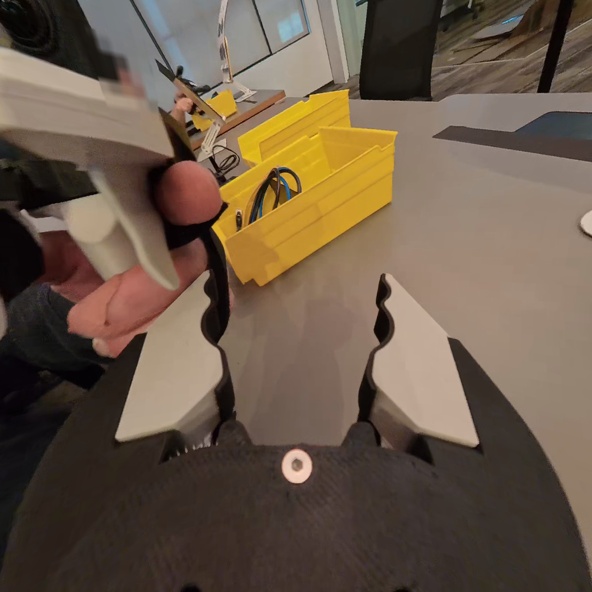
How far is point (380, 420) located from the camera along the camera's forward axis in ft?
0.232

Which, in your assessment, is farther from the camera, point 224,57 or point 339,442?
point 224,57

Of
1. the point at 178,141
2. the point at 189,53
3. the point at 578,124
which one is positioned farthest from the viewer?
the point at 189,53

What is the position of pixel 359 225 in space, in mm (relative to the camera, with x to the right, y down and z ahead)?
(105, -118, 413)

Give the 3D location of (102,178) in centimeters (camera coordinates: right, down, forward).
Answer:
(-5.6, -3.4, 7.2)

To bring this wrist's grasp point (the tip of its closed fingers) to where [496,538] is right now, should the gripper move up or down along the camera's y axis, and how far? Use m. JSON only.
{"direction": "down", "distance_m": 0.055}

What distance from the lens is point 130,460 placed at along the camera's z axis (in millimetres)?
54

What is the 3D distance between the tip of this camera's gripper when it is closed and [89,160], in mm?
106

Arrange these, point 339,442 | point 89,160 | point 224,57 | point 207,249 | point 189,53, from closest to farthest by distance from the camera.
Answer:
1. point 89,160
2. point 207,249
3. point 339,442
4. point 224,57
5. point 189,53

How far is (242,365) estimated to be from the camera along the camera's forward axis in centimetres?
31.2

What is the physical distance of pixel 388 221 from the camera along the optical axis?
1.283 ft

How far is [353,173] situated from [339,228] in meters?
0.084

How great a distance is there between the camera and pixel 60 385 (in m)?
1.611

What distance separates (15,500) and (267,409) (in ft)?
0.661

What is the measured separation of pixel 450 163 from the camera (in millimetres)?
431

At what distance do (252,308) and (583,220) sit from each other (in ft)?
1.314

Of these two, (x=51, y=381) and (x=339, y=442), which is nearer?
(x=339, y=442)

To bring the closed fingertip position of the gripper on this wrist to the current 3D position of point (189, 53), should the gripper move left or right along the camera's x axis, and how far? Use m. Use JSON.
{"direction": "left", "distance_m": 1.571}

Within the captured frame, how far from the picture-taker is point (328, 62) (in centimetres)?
424.8

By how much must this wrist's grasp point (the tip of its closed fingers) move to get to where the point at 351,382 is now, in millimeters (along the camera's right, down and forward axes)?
(55, 101, 97)

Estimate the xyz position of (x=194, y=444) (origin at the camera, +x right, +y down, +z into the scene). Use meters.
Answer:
(-0.027, 0.039, 0.066)

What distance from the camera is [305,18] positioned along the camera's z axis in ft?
12.750

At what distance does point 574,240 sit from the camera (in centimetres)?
25.9

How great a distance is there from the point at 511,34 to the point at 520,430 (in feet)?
14.576

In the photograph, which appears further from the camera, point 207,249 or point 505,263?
point 505,263

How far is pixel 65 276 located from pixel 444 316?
12.03 inches
